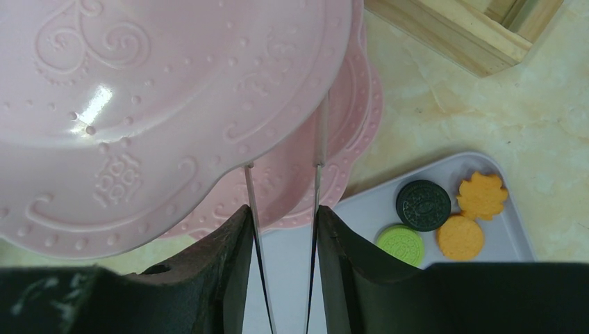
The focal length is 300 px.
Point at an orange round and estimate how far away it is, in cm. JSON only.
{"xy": [460, 236], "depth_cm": 27.0}
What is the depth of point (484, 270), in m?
0.034
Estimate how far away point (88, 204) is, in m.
0.071
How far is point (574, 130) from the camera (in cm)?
26.8
